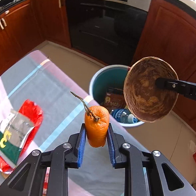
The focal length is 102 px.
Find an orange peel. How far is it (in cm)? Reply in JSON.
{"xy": [96, 126], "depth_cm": 10.3}
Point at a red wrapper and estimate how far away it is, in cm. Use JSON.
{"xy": [32, 111], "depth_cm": 20.8}
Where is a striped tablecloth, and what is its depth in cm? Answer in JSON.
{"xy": [45, 83], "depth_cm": 26.4}
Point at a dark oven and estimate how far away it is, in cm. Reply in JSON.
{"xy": [107, 27], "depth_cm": 51.5}
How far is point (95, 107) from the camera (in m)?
0.113
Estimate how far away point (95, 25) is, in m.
0.557
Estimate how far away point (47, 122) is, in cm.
21.6
